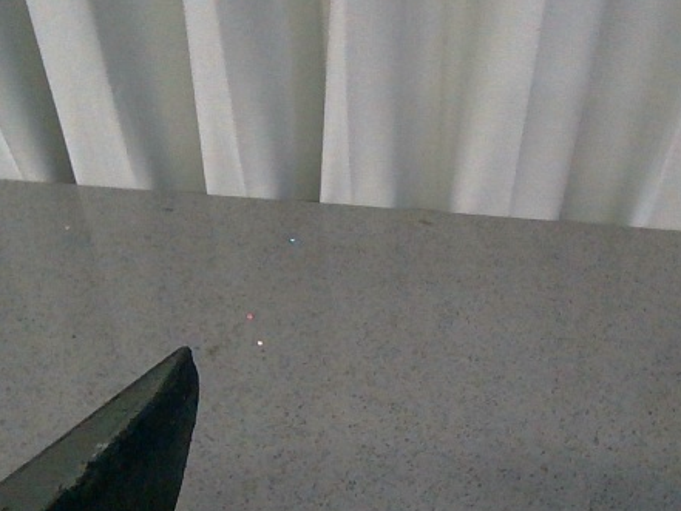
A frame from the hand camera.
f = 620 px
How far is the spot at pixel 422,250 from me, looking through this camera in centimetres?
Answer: 63.0 centimeters
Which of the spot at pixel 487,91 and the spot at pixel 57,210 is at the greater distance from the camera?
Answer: the spot at pixel 57,210
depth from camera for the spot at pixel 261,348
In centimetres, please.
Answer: 50.6 centimeters
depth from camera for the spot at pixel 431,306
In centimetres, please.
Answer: 54.7 centimeters
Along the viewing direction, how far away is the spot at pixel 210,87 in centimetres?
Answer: 63.3 centimeters
